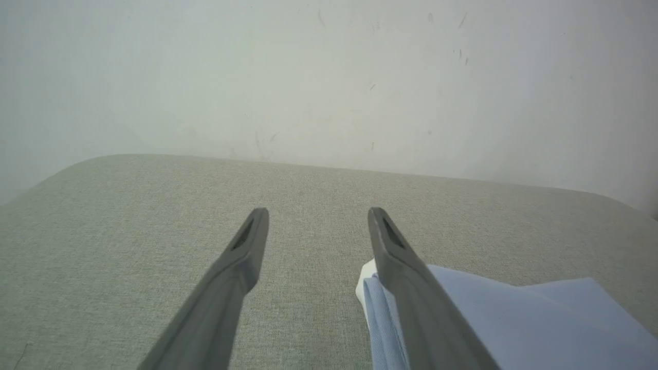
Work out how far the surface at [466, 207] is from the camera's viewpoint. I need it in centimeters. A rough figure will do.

That's 36 centimeters.

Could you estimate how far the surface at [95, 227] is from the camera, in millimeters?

It's 249 millimeters away.

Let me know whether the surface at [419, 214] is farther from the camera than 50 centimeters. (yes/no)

No

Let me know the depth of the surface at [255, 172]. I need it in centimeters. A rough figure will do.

I'd say 39 centimeters.

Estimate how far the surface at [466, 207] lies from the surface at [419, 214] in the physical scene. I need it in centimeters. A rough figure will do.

About 9 centimeters.

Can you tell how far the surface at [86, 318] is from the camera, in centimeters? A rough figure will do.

The depth is 17 centimeters.

